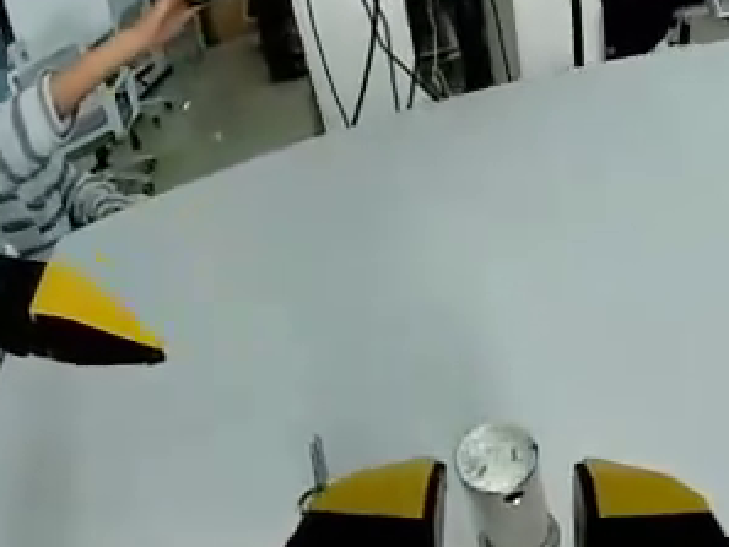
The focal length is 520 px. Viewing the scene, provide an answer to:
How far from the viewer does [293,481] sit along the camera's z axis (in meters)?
0.192

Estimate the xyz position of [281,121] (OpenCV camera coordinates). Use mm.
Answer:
(-474, -807, 2720)

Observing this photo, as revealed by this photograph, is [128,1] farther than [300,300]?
Yes

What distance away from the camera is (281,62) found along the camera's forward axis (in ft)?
11.180

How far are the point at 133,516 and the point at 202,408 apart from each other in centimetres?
6.3

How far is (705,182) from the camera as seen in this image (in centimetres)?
25.8

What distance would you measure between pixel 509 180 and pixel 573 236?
71 millimetres

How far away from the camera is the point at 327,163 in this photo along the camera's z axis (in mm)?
396

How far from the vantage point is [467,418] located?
0.192 metres

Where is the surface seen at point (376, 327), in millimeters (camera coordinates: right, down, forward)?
(5, 25, 245)

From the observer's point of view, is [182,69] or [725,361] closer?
[725,361]

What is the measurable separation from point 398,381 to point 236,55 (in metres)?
4.891

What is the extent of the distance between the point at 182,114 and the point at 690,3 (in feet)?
10.376

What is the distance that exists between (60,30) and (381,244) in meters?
3.852

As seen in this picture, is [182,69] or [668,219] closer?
[668,219]

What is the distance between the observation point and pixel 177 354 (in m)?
0.269

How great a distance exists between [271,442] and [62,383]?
0.161m

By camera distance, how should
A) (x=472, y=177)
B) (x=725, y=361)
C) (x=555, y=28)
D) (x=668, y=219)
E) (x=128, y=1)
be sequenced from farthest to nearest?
1. (x=128, y=1)
2. (x=555, y=28)
3. (x=472, y=177)
4. (x=668, y=219)
5. (x=725, y=361)

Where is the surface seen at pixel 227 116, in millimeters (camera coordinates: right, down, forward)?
(-879, -937, 3041)

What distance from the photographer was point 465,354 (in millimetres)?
218

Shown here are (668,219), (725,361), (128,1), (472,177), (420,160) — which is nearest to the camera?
(725,361)

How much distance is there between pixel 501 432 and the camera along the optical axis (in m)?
0.111

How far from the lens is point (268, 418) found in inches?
8.64
